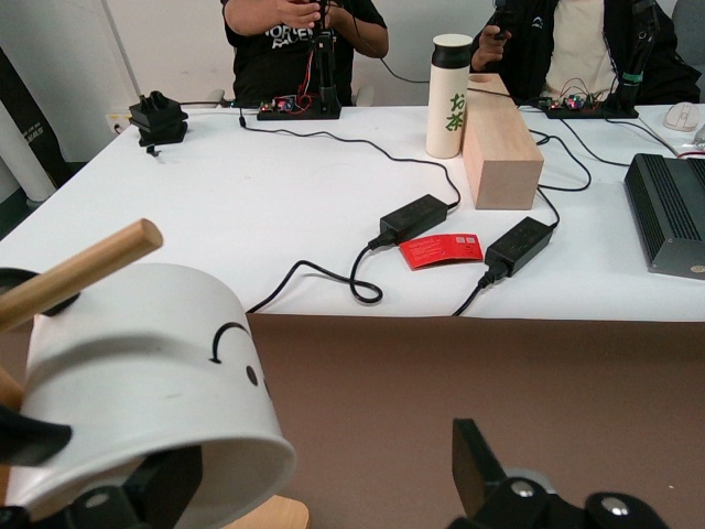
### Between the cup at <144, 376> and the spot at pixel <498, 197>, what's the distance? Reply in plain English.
roughly 65.8 cm

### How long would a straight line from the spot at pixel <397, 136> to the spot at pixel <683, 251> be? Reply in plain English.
Somewhere around 57.9 cm.

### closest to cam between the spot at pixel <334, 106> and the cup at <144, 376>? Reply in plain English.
Looks like the cup at <144, 376>.

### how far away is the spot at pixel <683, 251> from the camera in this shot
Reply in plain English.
I'd estimate 55.7 cm.

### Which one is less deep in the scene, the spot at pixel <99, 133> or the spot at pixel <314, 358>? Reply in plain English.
The nearer one is the spot at pixel <314, 358>.

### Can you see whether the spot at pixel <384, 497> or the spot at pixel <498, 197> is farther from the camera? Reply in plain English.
the spot at pixel <498, 197>

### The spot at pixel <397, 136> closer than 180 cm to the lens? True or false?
true

